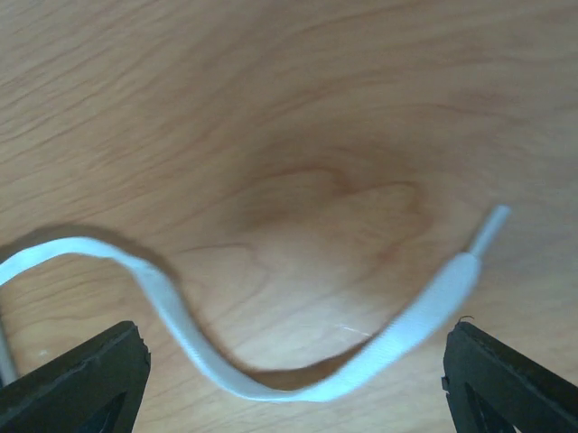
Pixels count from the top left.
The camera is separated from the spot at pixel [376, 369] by 12.9 cm.
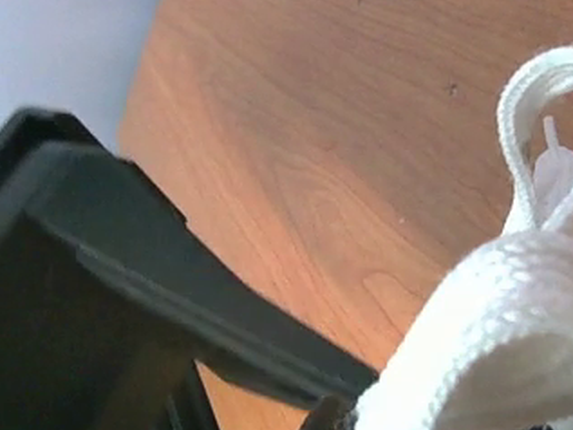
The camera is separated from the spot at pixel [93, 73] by 70.1 cm.
